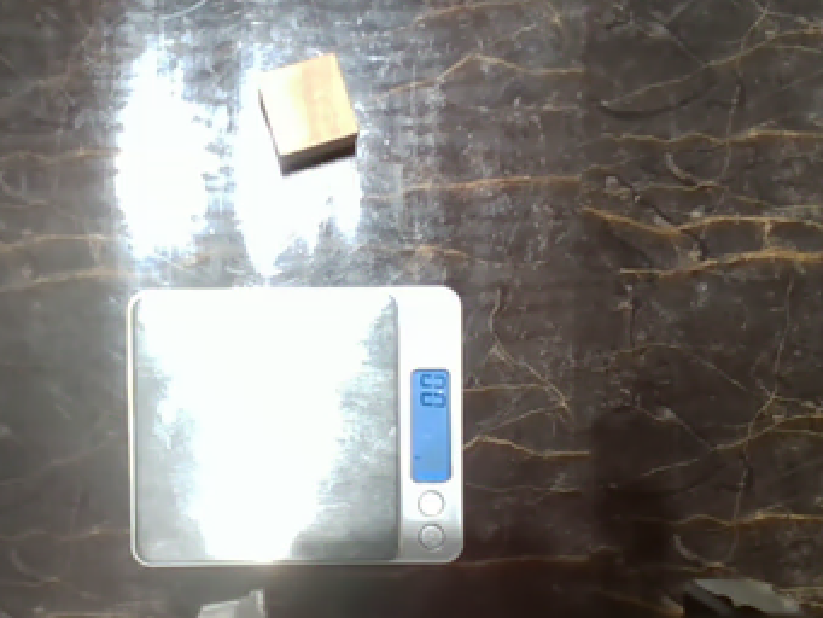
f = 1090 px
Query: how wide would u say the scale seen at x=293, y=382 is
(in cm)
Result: Looks like 12.6 centimeters.
